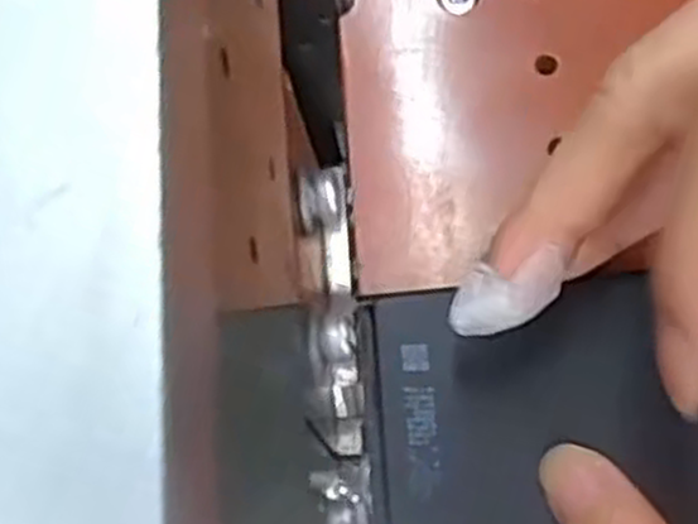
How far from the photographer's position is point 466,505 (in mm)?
179

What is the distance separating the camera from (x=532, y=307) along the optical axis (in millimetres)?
166

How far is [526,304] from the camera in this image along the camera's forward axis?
0.17m

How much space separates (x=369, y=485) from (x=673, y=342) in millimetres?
71

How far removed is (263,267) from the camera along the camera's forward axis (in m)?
0.14

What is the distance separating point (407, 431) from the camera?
18.4 cm

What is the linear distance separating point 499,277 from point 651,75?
0.04 metres

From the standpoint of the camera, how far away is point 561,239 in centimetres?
16.2

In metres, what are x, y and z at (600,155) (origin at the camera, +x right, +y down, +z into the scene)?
(0.041, -0.017, 0.161)

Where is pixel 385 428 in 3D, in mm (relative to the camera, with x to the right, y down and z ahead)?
(7, 31, 186)

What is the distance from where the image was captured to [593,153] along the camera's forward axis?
16.1cm

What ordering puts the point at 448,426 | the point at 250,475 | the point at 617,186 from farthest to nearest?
1. the point at 448,426
2. the point at 617,186
3. the point at 250,475

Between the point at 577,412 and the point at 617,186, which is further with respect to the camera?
the point at 577,412

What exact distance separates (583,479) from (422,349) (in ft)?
0.13

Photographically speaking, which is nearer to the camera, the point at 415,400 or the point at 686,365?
the point at 686,365

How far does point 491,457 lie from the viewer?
7.12 inches

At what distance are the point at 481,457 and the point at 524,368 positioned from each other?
0.75 inches

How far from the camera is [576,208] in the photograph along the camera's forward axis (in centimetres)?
16.2

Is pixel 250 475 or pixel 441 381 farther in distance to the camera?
pixel 441 381

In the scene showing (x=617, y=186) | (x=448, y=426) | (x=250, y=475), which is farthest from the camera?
(x=448, y=426)

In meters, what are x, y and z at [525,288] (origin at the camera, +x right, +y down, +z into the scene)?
(0.029, 0.004, 0.165)
